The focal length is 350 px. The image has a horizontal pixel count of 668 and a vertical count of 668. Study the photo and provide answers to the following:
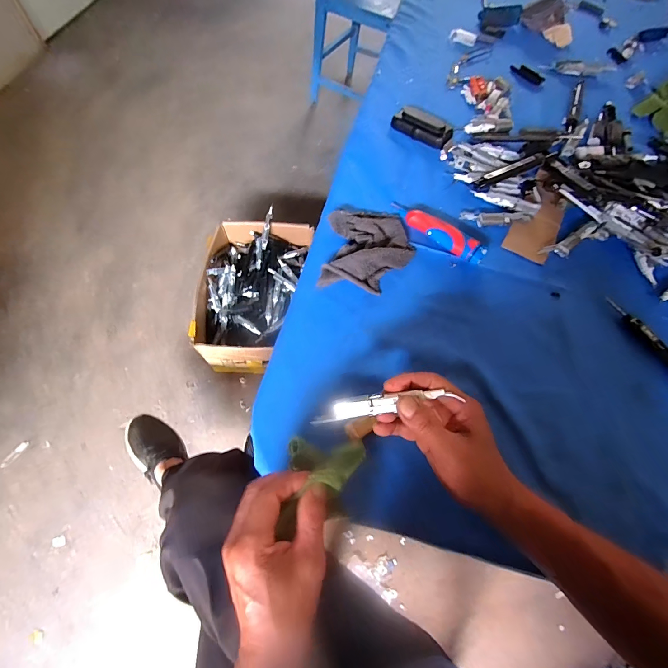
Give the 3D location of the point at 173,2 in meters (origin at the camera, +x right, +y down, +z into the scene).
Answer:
(-0.910, -1.879, 1.959)

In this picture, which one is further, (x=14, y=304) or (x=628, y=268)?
(x=14, y=304)

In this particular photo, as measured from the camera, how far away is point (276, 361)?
1.433 feet

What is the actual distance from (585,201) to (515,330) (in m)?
0.253

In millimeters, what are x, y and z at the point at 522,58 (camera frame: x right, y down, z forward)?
(405, -594, 745)

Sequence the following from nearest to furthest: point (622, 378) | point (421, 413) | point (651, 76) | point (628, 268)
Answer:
point (421, 413), point (622, 378), point (628, 268), point (651, 76)

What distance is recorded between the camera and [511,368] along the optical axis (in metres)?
0.436

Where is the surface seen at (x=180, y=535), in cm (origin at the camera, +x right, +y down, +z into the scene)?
(-16.4, 21.4, 36.8)

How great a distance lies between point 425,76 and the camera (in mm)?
708

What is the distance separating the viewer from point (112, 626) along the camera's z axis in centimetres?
81.5

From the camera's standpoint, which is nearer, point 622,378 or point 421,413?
point 421,413

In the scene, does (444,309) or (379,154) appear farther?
(379,154)

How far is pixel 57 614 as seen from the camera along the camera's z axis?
820 mm

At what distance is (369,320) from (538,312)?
0.763 feet

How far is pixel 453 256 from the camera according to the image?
0.505 metres

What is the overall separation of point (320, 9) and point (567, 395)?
1620mm

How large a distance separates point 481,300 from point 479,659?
0.870 metres

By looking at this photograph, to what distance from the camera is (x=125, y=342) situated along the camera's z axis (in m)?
1.109

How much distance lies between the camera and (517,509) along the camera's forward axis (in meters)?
0.296

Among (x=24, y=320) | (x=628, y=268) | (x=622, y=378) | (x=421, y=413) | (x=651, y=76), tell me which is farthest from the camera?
(x=24, y=320)

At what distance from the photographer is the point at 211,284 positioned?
1.031 m

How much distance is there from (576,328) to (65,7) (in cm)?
261.8

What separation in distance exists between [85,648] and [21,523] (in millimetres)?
349
